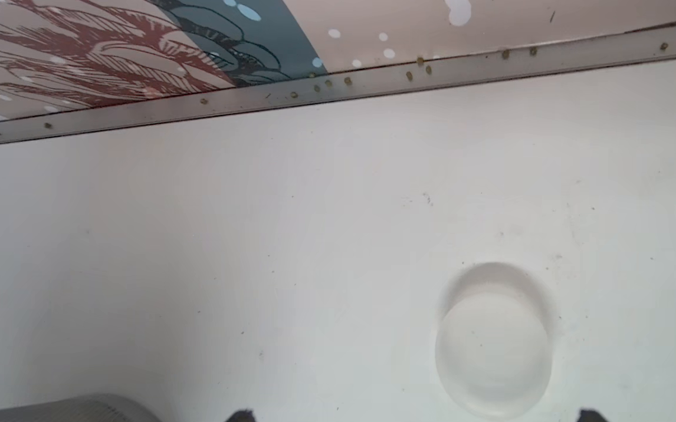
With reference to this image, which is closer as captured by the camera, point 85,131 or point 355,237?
point 355,237

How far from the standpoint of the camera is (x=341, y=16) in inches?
10.90

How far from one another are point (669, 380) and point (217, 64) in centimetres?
37.3

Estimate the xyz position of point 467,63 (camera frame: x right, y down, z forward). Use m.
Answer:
(0.098, -0.103, 0.282)

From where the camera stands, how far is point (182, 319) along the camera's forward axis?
31.9 cm

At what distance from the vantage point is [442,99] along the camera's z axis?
0.268 metres

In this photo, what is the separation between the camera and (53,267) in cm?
38.0

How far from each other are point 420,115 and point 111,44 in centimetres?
24.5

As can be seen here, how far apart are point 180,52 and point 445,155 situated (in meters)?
0.223

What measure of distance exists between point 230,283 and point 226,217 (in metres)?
0.047

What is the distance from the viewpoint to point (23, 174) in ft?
1.373

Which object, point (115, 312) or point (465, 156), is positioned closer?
point (465, 156)

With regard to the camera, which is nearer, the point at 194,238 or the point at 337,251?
the point at 337,251

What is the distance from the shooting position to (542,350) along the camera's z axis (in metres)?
0.214

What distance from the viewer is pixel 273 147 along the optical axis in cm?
31.6

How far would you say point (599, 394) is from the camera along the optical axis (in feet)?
0.652

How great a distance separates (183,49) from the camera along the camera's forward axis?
13.21 inches

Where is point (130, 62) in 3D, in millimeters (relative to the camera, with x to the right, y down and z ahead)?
(-163, -113, 360)

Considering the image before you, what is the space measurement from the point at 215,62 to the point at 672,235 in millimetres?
346

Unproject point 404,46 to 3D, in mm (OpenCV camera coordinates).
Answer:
(52, -115, 292)

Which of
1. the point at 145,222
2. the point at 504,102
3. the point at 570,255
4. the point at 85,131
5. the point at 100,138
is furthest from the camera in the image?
the point at 85,131

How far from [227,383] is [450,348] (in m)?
0.158

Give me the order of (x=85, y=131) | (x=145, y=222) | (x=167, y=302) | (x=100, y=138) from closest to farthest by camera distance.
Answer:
1. (x=167, y=302)
2. (x=145, y=222)
3. (x=100, y=138)
4. (x=85, y=131)
